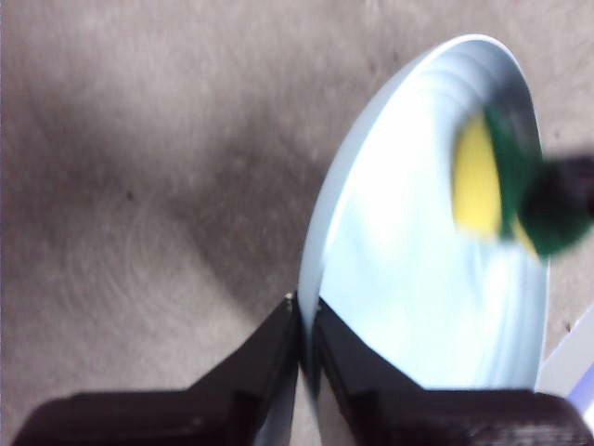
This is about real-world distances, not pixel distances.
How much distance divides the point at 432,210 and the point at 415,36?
20.4cm

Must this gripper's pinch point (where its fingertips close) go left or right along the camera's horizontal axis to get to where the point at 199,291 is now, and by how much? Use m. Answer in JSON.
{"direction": "left", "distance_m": 0.058}

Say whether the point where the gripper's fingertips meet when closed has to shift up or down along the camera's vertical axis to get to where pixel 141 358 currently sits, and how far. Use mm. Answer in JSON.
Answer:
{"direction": "down", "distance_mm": 41}

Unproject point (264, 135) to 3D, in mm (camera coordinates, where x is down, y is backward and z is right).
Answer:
(-55, -263, -24)

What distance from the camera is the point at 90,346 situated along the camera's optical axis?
0.685 ft

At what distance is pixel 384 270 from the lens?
0.166m

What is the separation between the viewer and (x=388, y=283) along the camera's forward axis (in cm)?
16.7

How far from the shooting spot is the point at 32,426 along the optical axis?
5.3 centimetres

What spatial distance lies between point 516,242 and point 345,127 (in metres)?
0.132

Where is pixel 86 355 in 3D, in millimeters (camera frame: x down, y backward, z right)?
(64, -208, -107)

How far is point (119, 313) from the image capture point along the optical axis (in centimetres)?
21.6

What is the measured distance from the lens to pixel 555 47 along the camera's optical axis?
0.396 m

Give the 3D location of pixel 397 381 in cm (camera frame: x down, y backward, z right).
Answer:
(3.0, -8.1, 1.8)

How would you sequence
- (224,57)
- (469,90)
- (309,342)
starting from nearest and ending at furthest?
(309,342) < (469,90) < (224,57)

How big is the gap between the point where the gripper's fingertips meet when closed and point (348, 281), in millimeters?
26

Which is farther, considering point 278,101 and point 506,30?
point 506,30

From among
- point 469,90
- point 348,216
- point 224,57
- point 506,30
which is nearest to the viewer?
point 348,216

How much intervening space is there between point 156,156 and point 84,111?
4.4 centimetres

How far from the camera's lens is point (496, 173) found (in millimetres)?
196

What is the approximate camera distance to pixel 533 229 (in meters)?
0.201

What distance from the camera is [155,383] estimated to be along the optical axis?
0.706ft

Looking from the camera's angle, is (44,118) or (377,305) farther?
(44,118)

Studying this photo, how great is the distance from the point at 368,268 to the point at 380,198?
0.088 feet

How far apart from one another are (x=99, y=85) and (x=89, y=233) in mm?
84

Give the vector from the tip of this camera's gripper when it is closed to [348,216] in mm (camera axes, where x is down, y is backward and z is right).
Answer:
(-29, -16, 16)

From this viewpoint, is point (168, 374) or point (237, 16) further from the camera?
point (237, 16)

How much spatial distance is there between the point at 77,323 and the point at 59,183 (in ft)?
0.240
